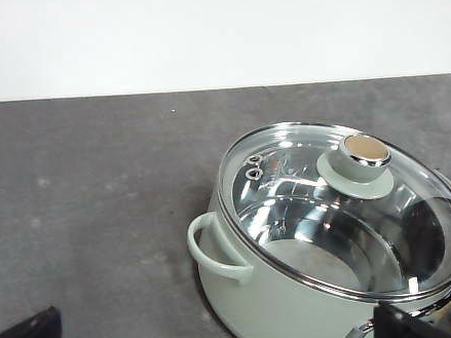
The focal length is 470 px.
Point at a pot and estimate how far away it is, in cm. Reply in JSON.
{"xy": [326, 225], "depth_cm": 53.6}
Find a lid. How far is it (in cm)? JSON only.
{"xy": [348, 215], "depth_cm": 52.1}
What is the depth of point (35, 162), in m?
0.62
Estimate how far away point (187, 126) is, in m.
0.73
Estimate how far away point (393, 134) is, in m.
0.81
